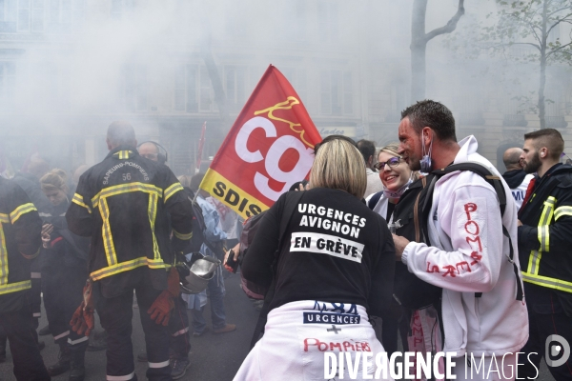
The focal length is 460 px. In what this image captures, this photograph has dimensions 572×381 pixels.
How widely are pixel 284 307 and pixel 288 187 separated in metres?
1.45

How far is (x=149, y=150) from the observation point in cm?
436

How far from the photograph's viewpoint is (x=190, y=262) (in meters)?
3.11

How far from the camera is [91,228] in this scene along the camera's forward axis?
2.74 m

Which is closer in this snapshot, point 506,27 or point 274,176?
point 274,176

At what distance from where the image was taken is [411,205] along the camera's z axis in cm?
179

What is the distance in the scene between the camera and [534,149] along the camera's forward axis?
8.83ft

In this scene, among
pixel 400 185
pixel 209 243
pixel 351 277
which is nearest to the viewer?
pixel 351 277

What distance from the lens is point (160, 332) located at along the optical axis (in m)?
2.77

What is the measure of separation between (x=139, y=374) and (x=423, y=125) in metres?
2.76

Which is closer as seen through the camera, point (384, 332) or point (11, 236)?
point (384, 332)

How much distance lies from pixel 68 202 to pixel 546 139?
11.9ft

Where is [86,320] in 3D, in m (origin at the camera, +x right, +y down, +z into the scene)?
(-1.22, 0.79, 2.78)

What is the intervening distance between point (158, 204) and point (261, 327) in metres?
1.46

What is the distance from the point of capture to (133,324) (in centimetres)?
453

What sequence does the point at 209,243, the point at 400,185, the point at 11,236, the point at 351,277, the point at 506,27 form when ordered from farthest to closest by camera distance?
the point at 506,27, the point at 209,243, the point at 11,236, the point at 400,185, the point at 351,277

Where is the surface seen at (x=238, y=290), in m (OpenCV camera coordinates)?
(-0.59, 1.24, 5.67)

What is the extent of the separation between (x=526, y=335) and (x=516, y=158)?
8.43ft

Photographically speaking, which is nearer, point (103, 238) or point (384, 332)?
point (384, 332)

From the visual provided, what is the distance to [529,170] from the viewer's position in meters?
2.75

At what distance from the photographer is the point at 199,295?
406 cm

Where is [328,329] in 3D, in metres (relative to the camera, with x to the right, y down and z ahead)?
(0.13, 0.42, 1.39)
